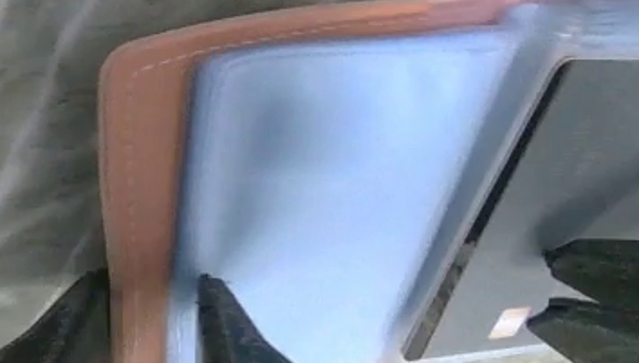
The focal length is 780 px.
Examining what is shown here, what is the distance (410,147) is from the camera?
0.490ft

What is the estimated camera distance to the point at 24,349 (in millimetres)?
98

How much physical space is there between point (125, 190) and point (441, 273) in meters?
0.080

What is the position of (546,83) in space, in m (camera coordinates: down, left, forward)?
(-0.017, -0.040, 0.149)

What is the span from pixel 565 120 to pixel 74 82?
0.305 ft

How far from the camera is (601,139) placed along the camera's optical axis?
0.166m

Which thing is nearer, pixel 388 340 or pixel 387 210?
pixel 387 210

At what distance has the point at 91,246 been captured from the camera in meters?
0.143

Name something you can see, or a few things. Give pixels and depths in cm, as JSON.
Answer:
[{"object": "dark credit card", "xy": [605, 148], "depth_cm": 16.9}, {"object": "brown card holder", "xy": [141, 148], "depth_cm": 12.3}]

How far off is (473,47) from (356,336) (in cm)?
7.6

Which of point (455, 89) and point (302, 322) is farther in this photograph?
point (302, 322)

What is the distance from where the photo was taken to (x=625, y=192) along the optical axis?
181 millimetres

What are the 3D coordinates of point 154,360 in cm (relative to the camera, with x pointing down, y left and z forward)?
(3.6, 3.3, 15.4)

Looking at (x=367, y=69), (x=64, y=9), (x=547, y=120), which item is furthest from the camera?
(x=547, y=120)

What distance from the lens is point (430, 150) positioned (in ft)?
0.500

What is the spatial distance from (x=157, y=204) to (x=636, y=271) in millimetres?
103

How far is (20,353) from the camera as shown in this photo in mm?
97

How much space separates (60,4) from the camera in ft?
0.360
